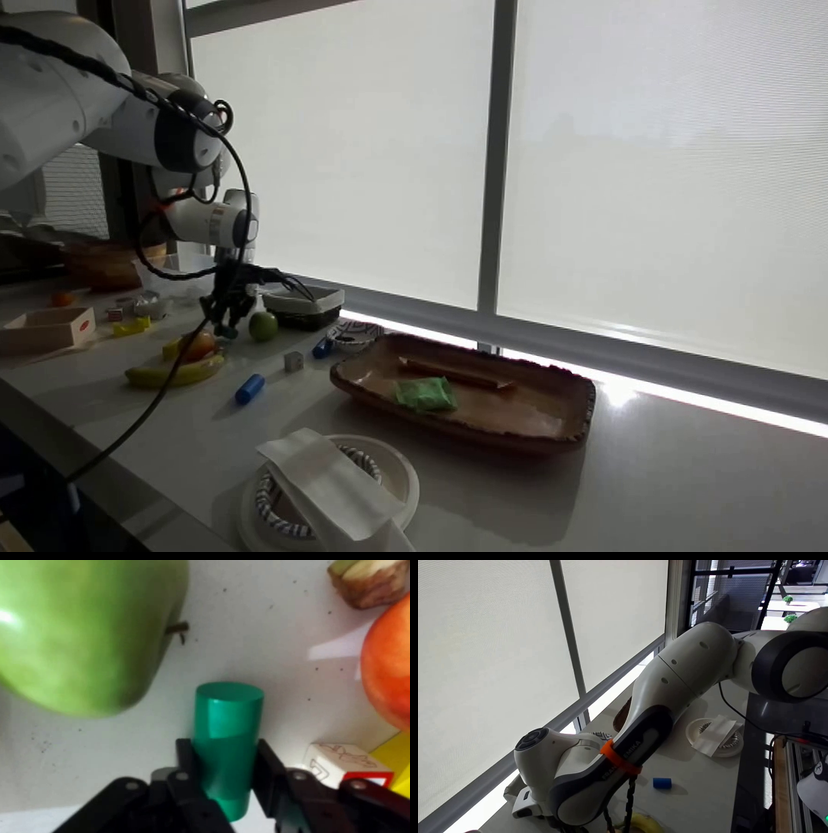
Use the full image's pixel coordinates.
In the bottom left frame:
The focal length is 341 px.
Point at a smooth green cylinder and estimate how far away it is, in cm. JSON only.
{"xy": [228, 718], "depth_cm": 14.0}
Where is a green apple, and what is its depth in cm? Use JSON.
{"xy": [65, 629], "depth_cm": 9.8}
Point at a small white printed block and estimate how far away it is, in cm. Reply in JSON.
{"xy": [344, 764], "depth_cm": 17.6}
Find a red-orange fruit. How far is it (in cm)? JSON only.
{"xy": [409, 662], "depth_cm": 13.0}
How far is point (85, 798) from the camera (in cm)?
18.3
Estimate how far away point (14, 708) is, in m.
0.156
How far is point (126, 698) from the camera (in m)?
0.118
